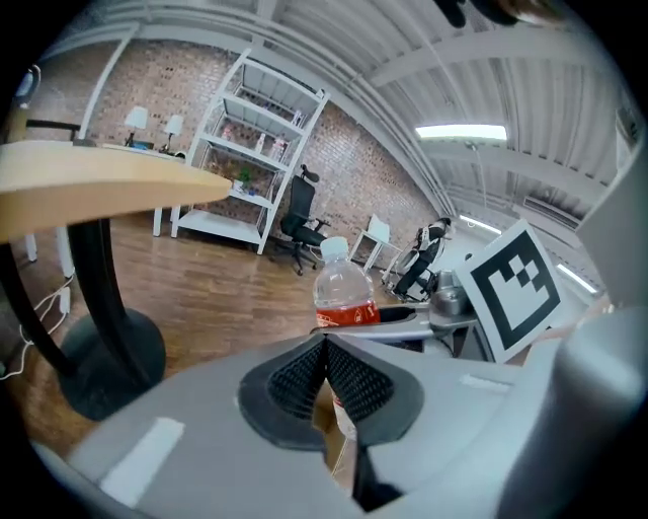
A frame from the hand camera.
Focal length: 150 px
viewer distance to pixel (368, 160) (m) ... 2.35
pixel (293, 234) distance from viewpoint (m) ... 1.71
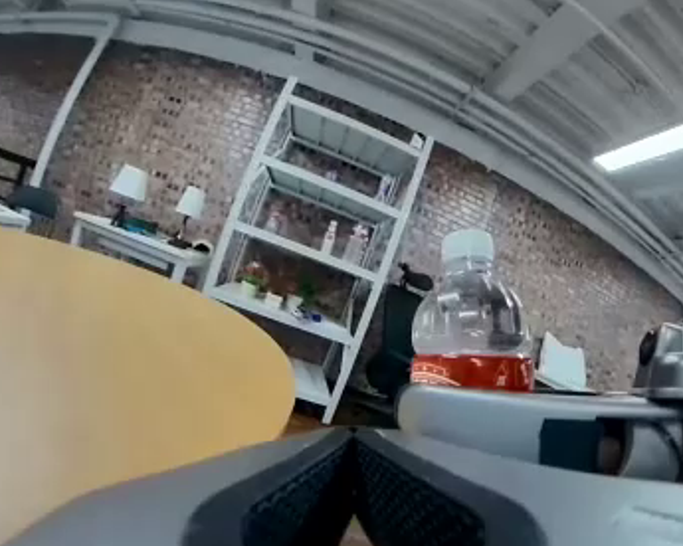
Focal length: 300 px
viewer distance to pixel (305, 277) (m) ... 2.36
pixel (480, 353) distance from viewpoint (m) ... 0.12
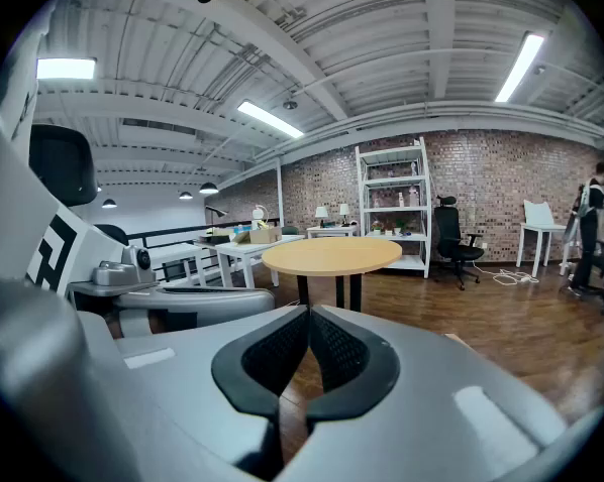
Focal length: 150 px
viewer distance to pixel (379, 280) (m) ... 1.97
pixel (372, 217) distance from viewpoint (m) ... 2.63
